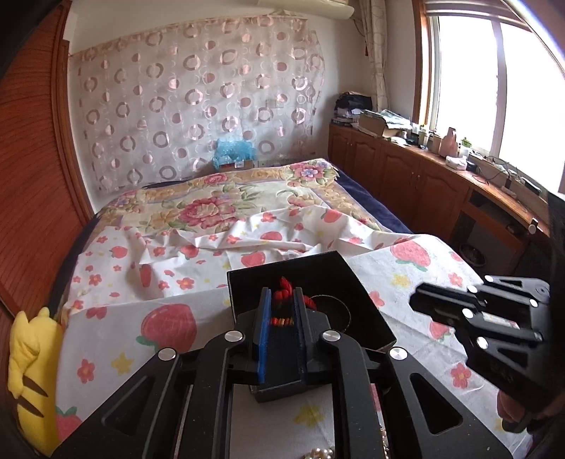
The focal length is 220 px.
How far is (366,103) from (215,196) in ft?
5.482

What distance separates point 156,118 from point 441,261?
2.005 metres

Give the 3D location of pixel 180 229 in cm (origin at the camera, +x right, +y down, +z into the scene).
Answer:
(-42.6, -4.5, 84.0)

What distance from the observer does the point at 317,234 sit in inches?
30.46

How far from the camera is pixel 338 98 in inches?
70.62

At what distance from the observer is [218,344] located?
0.071 metres

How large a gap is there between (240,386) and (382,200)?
1713mm

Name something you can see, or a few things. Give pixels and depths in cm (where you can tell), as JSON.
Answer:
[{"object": "yellow plush toy", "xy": [31, 374]}, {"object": "red braided cord bracelet", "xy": [284, 288]}, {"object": "black open box", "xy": [317, 282], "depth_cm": 25.2}]

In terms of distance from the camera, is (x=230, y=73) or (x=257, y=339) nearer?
(x=257, y=339)

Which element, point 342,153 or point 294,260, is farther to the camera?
point 342,153

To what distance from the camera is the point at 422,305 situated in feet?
0.423

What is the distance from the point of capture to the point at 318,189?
3.767 feet

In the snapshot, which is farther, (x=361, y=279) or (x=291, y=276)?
(x=361, y=279)

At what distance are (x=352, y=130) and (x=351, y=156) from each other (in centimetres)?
24.3

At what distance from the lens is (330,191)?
1.125m

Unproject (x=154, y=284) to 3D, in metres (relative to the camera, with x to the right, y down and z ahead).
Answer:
(-0.370, 0.128, 0.542)

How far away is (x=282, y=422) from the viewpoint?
0.146 m

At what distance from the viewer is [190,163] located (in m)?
1.743
